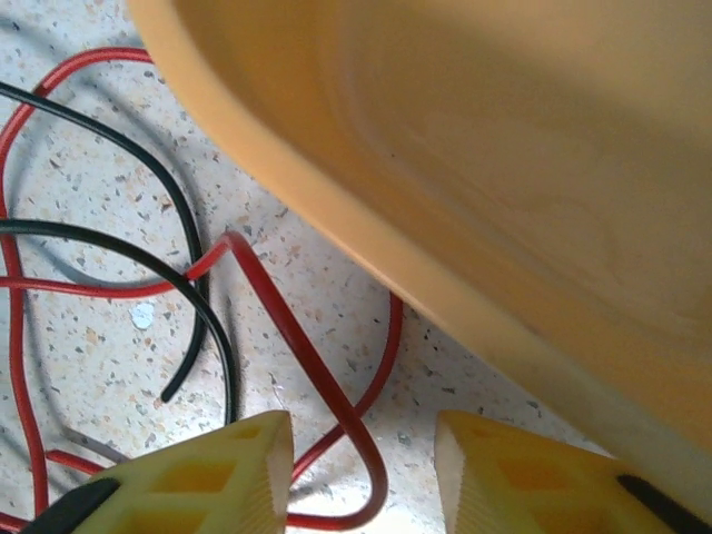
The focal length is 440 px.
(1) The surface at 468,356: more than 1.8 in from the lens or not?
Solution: Yes.
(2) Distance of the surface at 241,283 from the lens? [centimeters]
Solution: The surface at 241,283 has a depth from the camera of 12.0 cm.
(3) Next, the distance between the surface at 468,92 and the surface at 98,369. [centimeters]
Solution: A straight line from the surface at 468,92 to the surface at 98,369 would be 12.9 cm long.
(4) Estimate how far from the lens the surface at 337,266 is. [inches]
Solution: The surface at 337,266 appears at a camera distance of 4.5 in.
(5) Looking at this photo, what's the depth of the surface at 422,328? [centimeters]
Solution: In this image, the depth of the surface at 422,328 is roughly 11.2 cm.
